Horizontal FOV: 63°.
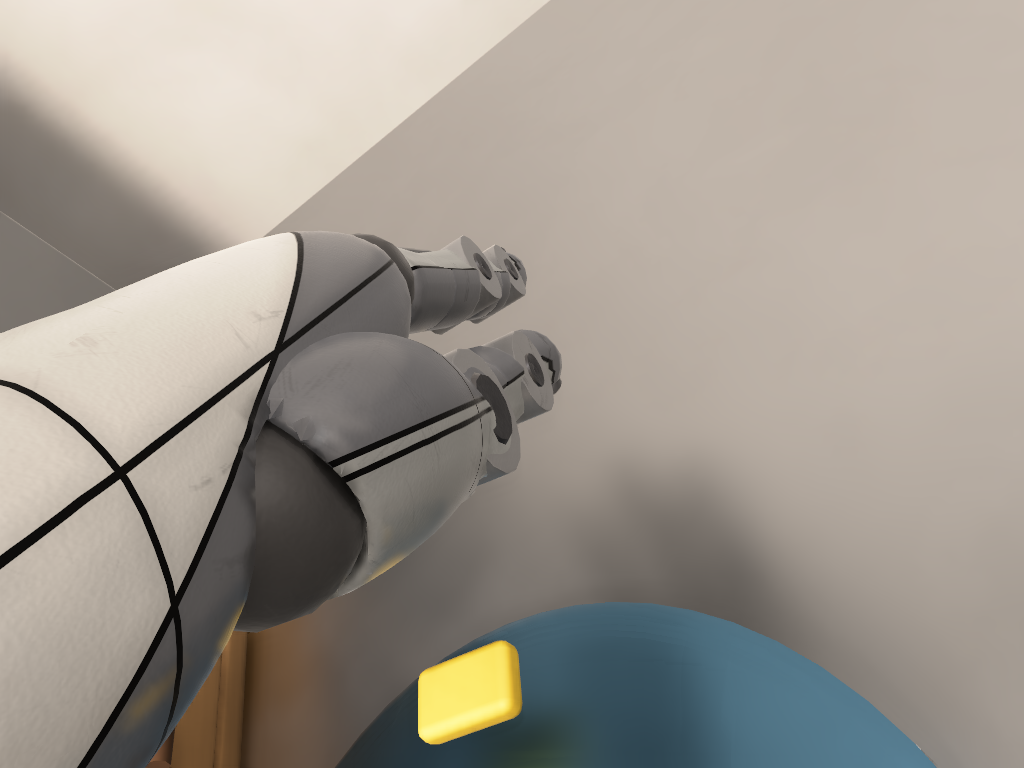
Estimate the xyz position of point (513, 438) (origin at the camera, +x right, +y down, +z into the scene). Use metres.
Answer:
(0.000, 0.009, 0.141)

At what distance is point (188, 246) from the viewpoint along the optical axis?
3.040ft

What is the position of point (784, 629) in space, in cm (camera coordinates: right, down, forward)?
(6.6, 6.0, 20.1)

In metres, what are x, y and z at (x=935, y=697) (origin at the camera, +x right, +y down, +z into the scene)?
(0.089, 0.066, 0.174)

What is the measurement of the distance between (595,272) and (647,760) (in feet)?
0.618

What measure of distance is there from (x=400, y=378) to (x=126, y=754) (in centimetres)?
4.8

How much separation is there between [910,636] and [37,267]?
2.123ft

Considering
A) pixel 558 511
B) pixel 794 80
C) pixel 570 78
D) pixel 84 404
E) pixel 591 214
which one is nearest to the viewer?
pixel 84 404

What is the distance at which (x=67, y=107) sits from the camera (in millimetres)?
805

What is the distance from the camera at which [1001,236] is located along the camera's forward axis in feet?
0.735

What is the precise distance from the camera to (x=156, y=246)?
919mm

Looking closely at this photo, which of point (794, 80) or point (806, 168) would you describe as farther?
point (794, 80)

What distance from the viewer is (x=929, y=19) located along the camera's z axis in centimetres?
28.6

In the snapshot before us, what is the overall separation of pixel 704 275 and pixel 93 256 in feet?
2.716

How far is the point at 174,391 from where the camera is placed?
0.076 metres

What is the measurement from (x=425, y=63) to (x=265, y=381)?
823mm

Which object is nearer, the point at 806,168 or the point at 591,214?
the point at 806,168

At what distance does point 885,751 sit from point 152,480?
0.476ft

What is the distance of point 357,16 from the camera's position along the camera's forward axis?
31.48 inches

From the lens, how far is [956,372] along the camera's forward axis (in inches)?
8.29

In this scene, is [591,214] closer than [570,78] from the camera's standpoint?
Yes

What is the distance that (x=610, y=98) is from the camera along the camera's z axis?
382 mm

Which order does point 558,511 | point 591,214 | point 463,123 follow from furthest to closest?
point 463,123, point 591,214, point 558,511
